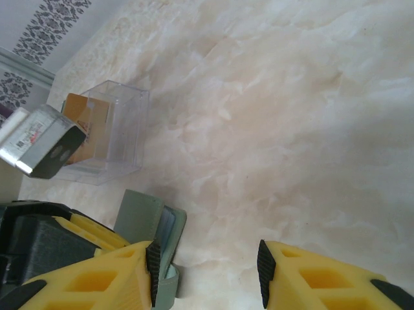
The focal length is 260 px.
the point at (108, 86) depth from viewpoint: 309 millimeters
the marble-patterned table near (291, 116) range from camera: 173 millimeters
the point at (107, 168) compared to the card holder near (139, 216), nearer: The card holder near (139, 216)
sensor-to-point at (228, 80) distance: 227 millimeters
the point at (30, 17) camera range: 587 millimeters
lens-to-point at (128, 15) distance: 465 millimeters
